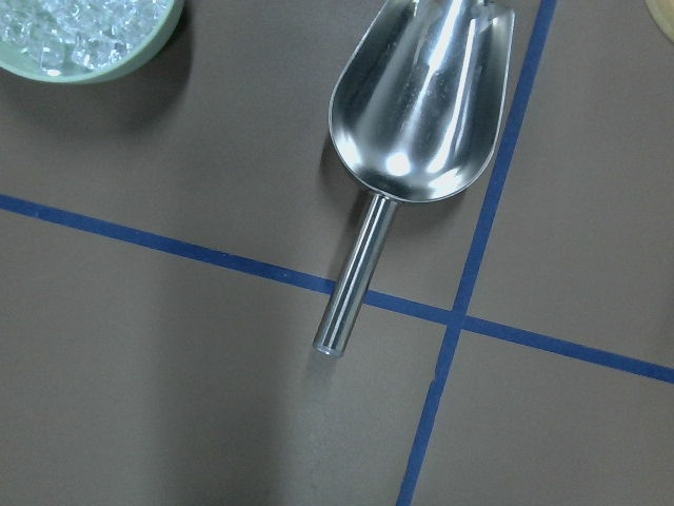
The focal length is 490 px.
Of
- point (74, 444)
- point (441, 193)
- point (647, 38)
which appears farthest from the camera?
point (74, 444)

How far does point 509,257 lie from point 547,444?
0.130 m

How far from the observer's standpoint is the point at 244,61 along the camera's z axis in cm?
31.2

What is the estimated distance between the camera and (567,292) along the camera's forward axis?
32.1 centimetres

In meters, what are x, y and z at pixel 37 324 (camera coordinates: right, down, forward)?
(-0.203, 0.049, 0.327)

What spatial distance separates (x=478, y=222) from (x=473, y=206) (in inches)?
0.46

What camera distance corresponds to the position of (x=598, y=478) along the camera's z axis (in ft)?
1.082

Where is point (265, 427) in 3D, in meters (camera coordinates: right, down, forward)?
(-0.049, 0.119, 0.331)

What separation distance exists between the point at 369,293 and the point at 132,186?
6.72 inches

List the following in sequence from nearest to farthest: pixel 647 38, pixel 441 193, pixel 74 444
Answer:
pixel 441 193
pixel 647 38
pixel 74 444

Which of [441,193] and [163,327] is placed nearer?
[441,193]

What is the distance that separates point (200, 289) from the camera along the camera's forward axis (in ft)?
1.062

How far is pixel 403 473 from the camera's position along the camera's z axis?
1.088ft

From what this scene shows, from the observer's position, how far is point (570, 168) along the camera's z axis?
315 millimetres

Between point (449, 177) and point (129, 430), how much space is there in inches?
10.61

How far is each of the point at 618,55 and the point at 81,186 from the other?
14.03 inches

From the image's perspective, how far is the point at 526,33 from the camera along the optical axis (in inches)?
12.13

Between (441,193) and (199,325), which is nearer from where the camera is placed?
(441,193)

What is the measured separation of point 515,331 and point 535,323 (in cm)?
1.4

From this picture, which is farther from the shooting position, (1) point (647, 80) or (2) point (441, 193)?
(1) point (647, 80)

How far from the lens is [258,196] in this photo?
1.044 feet

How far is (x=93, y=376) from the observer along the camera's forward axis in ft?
1.081

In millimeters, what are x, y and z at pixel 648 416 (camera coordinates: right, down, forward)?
(209, 111, 326)
